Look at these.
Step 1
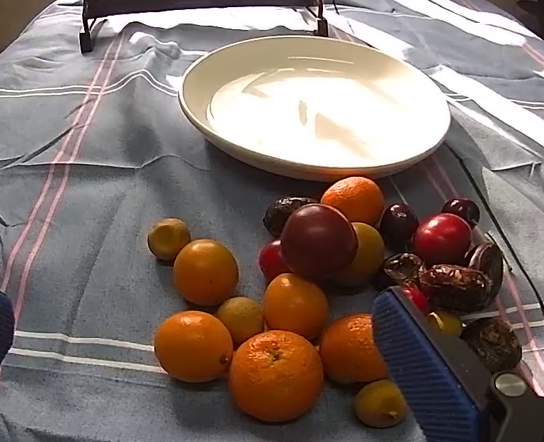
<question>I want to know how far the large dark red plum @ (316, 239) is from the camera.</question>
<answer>~0.228m</answer>
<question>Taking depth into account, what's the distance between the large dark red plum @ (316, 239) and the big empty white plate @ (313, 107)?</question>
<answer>~0.229m</answer>
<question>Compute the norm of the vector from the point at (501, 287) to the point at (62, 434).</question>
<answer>~0.278m</answer>
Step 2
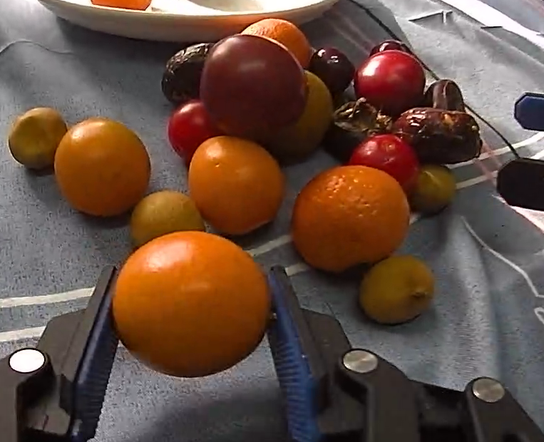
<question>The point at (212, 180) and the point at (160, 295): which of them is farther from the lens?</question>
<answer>The point at (212, 180)</answer>
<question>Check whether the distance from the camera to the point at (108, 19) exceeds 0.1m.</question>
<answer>Yes</answer>
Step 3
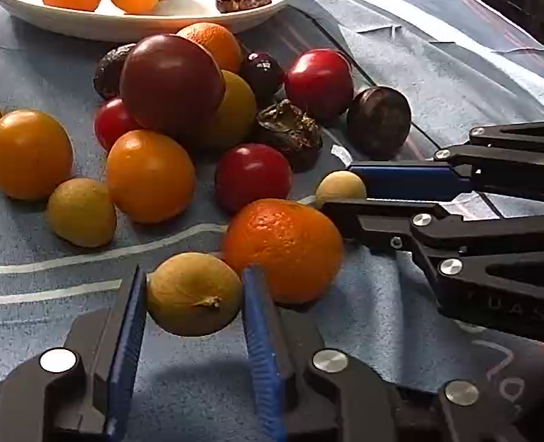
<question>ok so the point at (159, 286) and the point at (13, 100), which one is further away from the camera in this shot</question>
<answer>The point at (13, 100)</answer>
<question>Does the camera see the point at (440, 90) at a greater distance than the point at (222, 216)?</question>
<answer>Yes</answer>
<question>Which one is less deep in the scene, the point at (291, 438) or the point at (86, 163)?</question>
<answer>The point at (291, 438)</answer>
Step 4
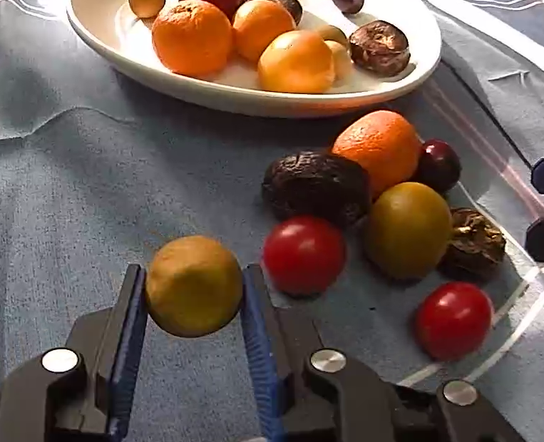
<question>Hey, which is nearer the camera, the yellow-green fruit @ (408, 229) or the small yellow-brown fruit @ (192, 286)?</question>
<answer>The small yellow-brown fruit</answer>
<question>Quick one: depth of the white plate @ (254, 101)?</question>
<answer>~0.193m</answer>
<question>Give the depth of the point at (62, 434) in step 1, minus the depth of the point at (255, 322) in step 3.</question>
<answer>0.069m</answer>
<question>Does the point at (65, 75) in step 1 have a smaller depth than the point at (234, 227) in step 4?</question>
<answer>No</answer>
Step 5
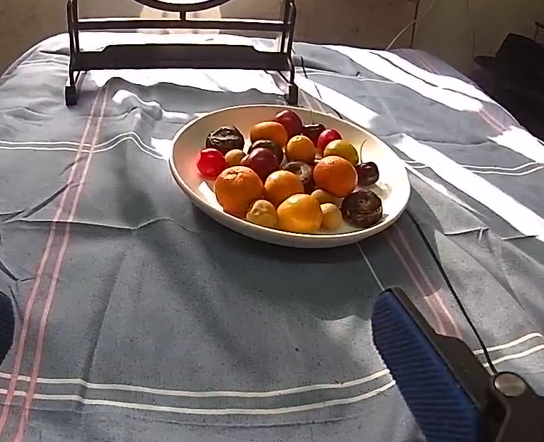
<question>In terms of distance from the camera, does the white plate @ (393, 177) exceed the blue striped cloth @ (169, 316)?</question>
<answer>Yes</answer>
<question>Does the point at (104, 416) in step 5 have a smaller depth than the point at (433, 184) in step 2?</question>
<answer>No</answer>
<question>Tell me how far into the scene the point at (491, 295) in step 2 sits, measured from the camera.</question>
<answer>~0.153m</answer>
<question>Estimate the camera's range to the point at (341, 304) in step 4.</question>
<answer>~0.174m</answer>
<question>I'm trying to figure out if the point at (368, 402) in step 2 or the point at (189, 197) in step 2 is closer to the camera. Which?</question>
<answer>The point at (368, 402) in step 2</answer>
